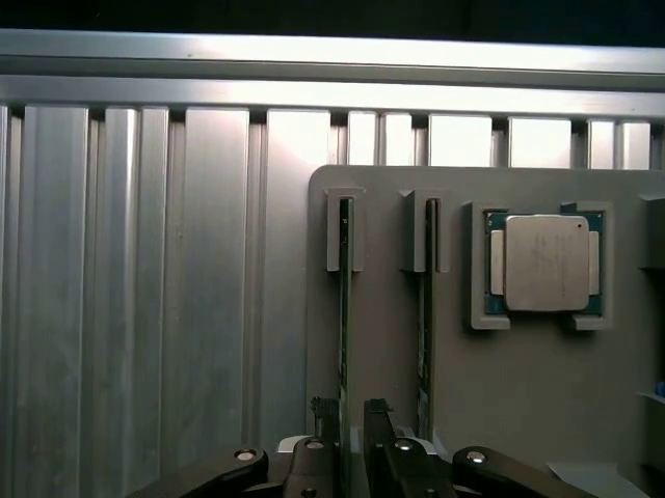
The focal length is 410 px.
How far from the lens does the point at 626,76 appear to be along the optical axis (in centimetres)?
20.4

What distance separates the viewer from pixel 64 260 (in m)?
0.201

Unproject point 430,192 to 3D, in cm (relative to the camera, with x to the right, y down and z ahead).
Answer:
(4.2, -2.6, 17.3)

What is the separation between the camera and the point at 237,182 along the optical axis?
0.664 ft

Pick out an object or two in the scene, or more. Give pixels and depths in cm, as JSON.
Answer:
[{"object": "processor", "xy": [546, 263], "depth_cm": 17.9}, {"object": "bench", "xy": [157, 312], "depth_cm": 20.1}, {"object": "ram", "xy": [343, 301], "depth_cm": 18.0}, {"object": "grey holder", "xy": [520, 394], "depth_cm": 19.2}]

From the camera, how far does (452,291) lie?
0.628ft

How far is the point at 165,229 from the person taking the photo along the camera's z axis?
20.2 centimetres

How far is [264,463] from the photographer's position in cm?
10.0

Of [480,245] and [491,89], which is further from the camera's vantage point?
[491,89]

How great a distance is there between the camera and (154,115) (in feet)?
0.664

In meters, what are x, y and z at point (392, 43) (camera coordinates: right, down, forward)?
(0.030, -0.105, 0.203)

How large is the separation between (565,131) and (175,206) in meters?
0.199

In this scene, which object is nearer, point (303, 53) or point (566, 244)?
point (566, 244)

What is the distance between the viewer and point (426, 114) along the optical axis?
8.00 inches

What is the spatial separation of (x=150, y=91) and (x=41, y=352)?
0.459 ft

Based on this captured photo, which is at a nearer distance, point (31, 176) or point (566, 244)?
point (566, 244)

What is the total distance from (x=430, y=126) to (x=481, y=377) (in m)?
0.124

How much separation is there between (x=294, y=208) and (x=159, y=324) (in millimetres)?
88
